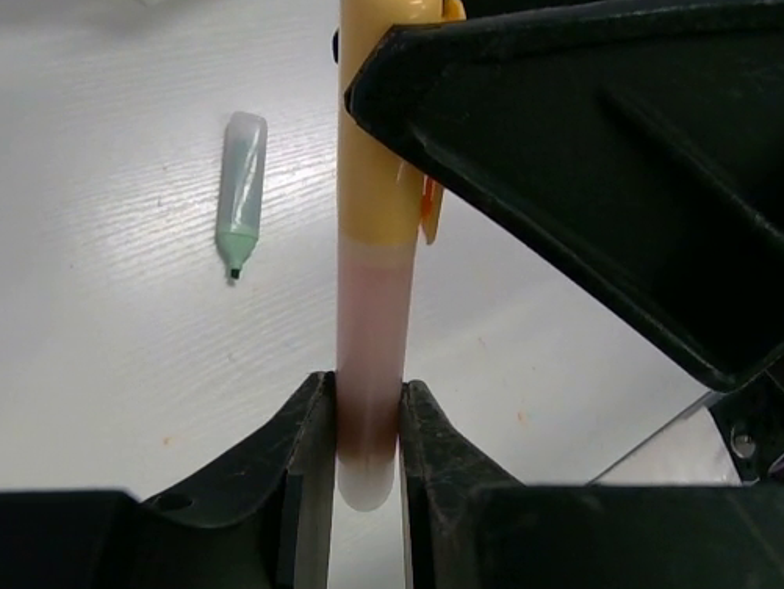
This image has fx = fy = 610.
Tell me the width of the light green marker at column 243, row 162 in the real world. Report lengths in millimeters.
24

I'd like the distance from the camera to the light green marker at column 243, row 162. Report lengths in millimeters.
373

